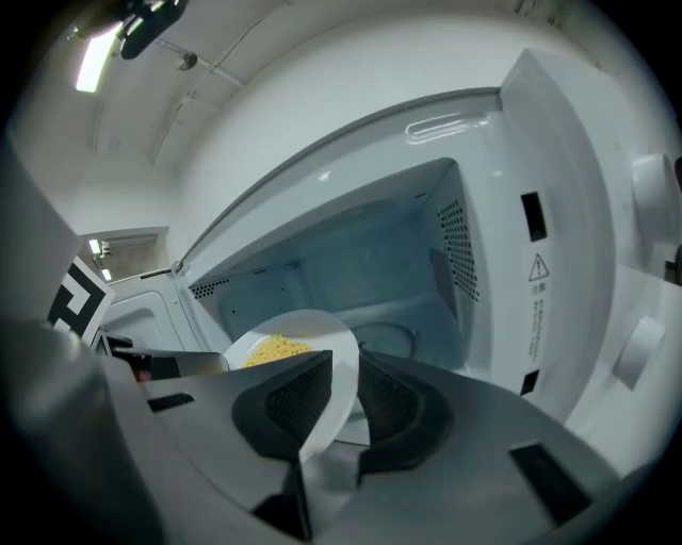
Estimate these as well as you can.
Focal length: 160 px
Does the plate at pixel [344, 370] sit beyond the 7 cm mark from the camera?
Yes.

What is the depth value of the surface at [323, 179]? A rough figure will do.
8 cm.

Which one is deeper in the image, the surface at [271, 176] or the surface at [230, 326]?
The surface at [230, 326].

